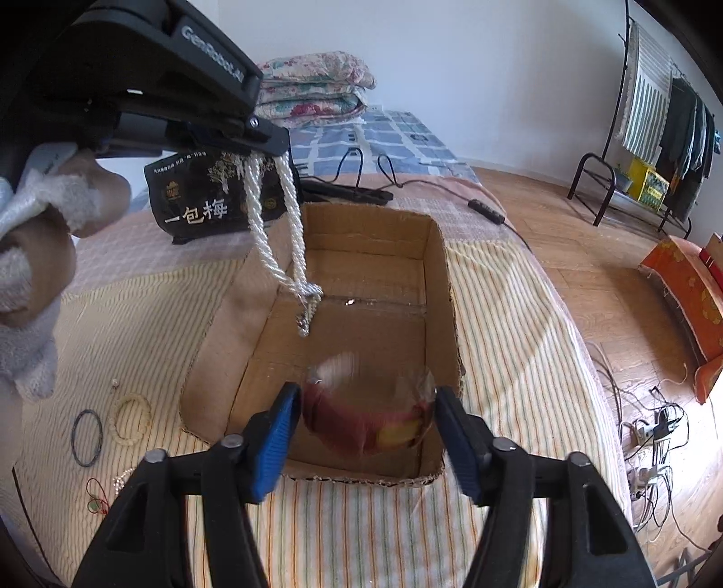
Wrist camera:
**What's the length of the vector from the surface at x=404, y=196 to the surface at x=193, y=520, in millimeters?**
512 millimeters

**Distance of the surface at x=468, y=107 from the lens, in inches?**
45.8 inches

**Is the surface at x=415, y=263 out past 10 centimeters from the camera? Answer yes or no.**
yes

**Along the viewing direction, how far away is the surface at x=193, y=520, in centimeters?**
14.2 centimeters

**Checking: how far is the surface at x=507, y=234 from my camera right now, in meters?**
0.375 meters

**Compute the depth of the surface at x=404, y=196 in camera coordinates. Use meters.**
0.440 meters

